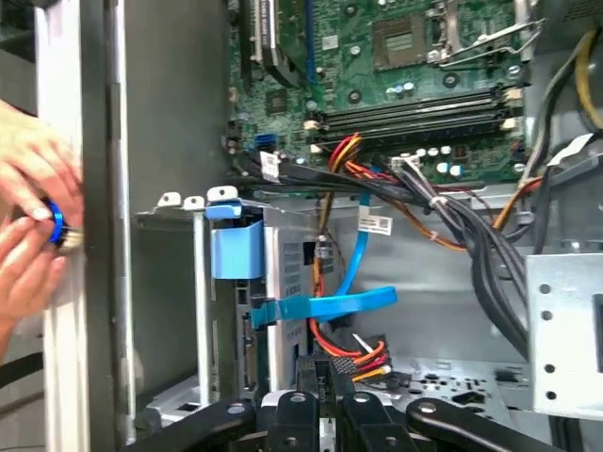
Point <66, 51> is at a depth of 0.460 meters.
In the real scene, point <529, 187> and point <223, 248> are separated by 0.203 meters, point to point.
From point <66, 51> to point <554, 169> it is 0.536 meters.
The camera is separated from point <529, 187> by 0.246 meters.
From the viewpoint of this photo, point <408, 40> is 0.297 meters away.
